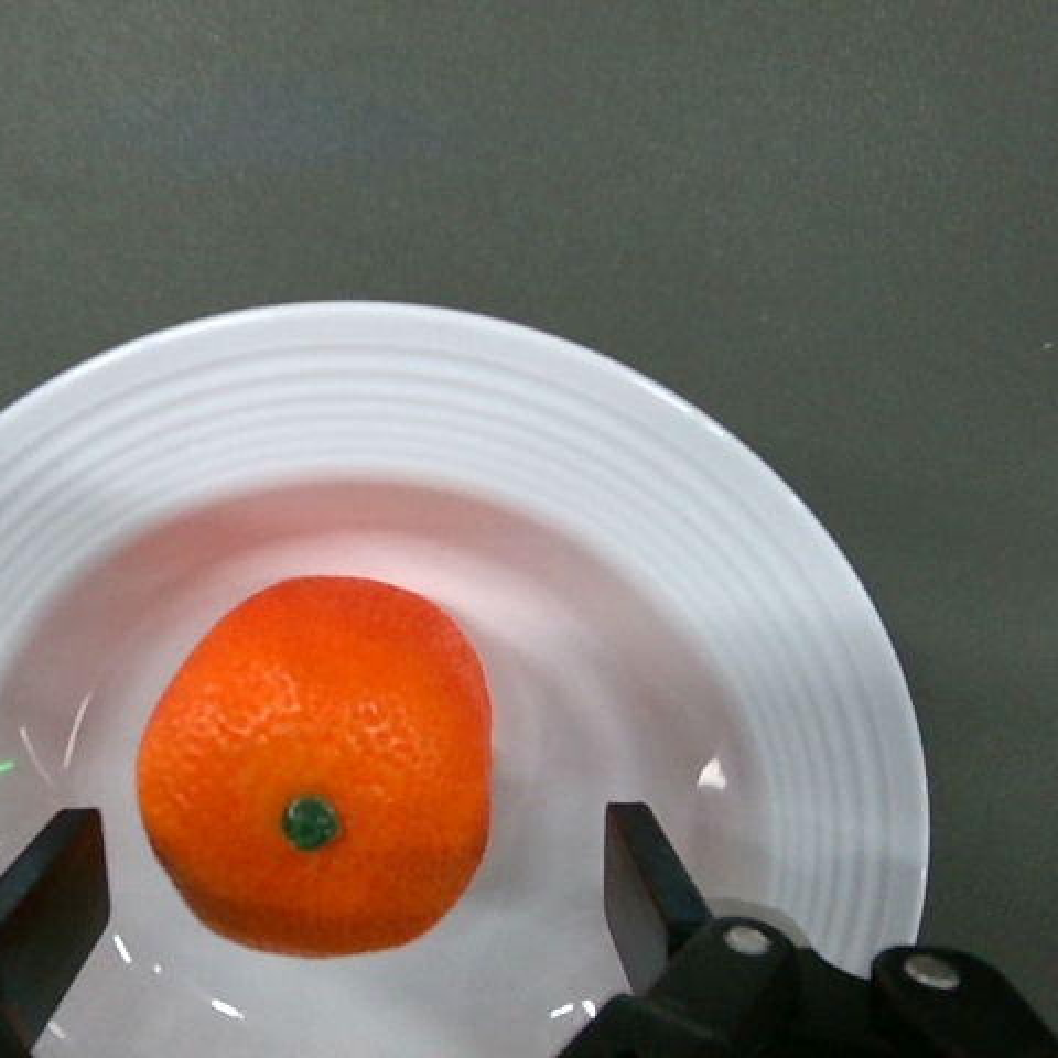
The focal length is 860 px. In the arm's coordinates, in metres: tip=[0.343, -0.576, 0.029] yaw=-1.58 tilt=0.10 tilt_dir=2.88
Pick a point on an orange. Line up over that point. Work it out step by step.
Orange: pixel (316, 763)
Where the gripper would land: (358, 861)
Error right in the picture ≈ -0.002 m
Error up in the picture ≈ 0.036 m
Picture right, in the arm's axes = (cos(yaw), sin(yaw)) = (cos(-1.58), sin(-1.58)) = (-0.009, -1.000)
Picture up, in the arm's axes = (-sin(yaw), cos(yaw)) = (1.000, -0.009)
Move = error right × picture right + error up × picture up = -0.002 × (-0.009, -1.000) + 0.036 × (1.000, -0.009) = (0.036, 0.002) m
Target = tip + move = (0.343, -0.576) + (0.036, 0.002) = (0.379, -0.574) m
Length of the move = √(0.036² + 0.002²) = 0.036 m
Lined up already (within 0.02 m)? 0.036 ≥ 0.02, so no
